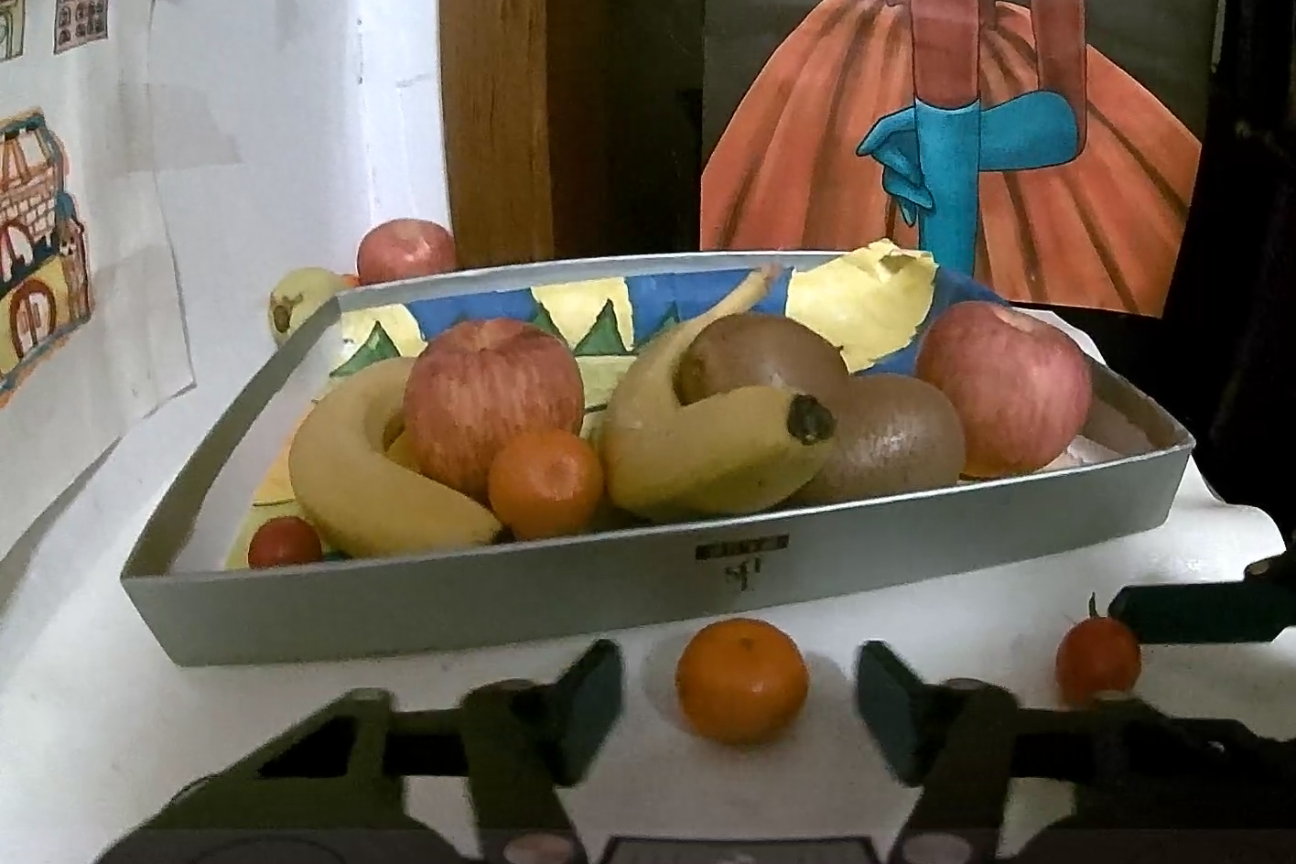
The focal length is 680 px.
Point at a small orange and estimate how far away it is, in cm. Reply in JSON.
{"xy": [739, 675], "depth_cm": 14.8}
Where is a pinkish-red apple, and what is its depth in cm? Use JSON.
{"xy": [1014, 378], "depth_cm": 20.8}
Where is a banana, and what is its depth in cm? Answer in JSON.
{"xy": [368, 505], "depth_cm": 18.3}
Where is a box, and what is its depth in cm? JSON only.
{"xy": [206, 613], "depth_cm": 14.4}
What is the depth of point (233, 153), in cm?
25.9
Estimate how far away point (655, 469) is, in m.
0.168
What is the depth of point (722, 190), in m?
0.644
